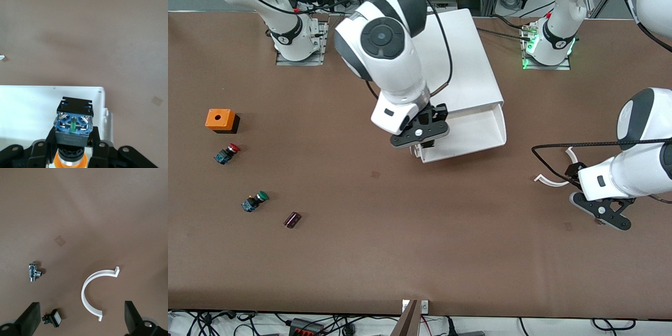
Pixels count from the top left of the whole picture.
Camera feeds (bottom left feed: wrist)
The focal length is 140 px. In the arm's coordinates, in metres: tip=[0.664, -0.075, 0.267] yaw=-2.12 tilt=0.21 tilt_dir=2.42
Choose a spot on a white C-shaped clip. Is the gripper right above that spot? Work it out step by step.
White C-shaped clip: at (83, 294)
Where the gripper would land: (91, 244)
Error right in the image ~ -0.029 m
Error up in the image ~ -0.160 m
Image right, in the arm's axes = (cos(yaw), sin(yaw)) = (cos(-2.12), sin(-2.12)) = (-0.522, -0.853)
Image up, in the arm's axes = (-sin(yaw), cos(yaw)) = (0.853, -0.522)
Move = error right * image right + error up * image up = -0.029 * (-0.522, -0.853) + (-0.160) * (0.853, -0.522) = (-0.121, 0.108) m
New position = tip + move = (0.664, -0.075) + (-0.121, 0.108) = (0.543, 0.033) m
Length of the move = sqrt((-0.121)**2 + 0.108**2) = 0.162 m
Lined up (within 0.02 m)? 0.162 >= 0.02, so no
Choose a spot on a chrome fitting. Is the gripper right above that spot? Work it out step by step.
Chrome fitting: at (33, 271)
Where the gripper would land: (91, 244)
Error right in the image ~ -0.180 m
Error up in the image ~ -0.081 m
Image right, in the arm's axes = (cos(yaw), sin(yaw)) = (cos(-2.12), sin(-2.12)) = (-0.522, -0.853)
Image up, in the arm's axes = (-sin(yaw), cos(yaw)) = (0.853, -0.522)
Move = error right * image right + error up * image up = -0.180 * (-0.522, -0.853) + (-0.081) * (0.853, -0.522) = (0.025, 0.196) m
New position = tip + move = (0.664, -0.075) + (0.025, 0.196) = (0.689, 0.121) m
Length of the move = sqrt(0.025**2 + 0.196**2) = 0.198 m
Lined up (within 0.02 m)? 0.198 >= 0.02, so no
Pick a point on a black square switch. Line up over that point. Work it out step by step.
Black square switch: at (53, 319)
Where the gripper would land: (91, 244)
Error right in the image ~ -0.129 m
Error up in the image ~ -0.243 m
Image right, in the arm's axes = (cos(yaw), sin(yaw)) = (cos(-2.12), sin(-2.12)) = (-0.522, -0.853)
Image up, in the arm's axes = (-sin(yaw), cos(yaw)) = (0.853, -0.522)
Move = error right * image right + error up * image up = -0.129 * (-0.522, -0.853) + (-0.243) * (0.853, -0.522) = (-0.140, 0.237) m
New position = tip + move = (0.664, -0.075) + (-0.140, 0.237) = (0.524, 0.162) m
Length of the move = sqrt((-0.140)**2 + 0.237**2) = 0.275 m
Lined up before the move (within 0.02 m)? 0.275 >= 0.02, so no
